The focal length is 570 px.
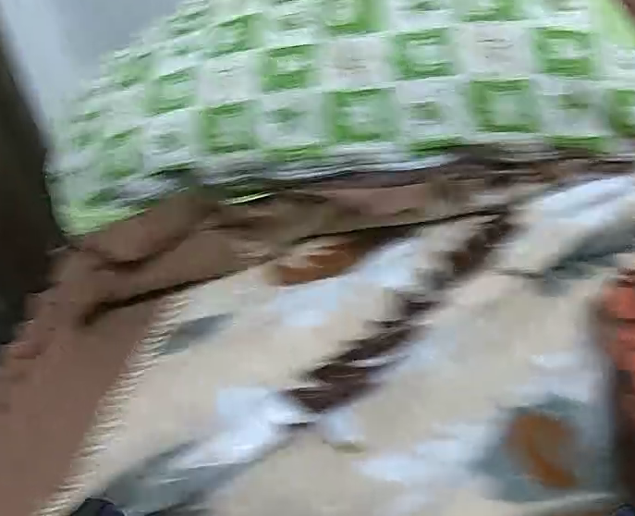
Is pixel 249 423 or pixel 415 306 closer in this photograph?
pixel 249 423

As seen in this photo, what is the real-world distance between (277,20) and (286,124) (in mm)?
86

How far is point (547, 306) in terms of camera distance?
298 mm

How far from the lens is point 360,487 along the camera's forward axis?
0.782ft

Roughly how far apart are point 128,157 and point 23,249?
522 mm

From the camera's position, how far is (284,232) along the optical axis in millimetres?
381

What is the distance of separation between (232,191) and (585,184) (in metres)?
0.248

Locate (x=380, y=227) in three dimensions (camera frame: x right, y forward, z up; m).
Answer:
(0.042, 0.382, 0.021)

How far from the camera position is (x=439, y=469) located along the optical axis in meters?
0.233

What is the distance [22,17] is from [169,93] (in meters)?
0.592

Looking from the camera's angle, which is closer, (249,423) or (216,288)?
(249,423)

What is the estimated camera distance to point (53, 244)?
0.881m

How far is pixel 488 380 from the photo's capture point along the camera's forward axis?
26.8 cm

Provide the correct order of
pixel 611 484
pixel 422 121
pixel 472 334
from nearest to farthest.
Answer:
pixel 611 484 → pixel 472 334 → pixel 422 121

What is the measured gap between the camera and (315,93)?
1.248ft

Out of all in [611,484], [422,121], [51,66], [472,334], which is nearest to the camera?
[611,484]

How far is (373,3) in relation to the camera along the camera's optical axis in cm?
37.5

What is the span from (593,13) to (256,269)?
29.3cm

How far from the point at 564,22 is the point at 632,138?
90mm

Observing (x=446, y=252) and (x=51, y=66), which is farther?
(x=51, y=66)

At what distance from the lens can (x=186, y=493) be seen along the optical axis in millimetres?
250

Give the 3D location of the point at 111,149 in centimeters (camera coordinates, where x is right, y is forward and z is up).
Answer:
(-16.7, 43.4, 9.1)

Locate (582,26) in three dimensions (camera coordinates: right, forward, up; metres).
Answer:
(0.169, 0.324, 0.159)
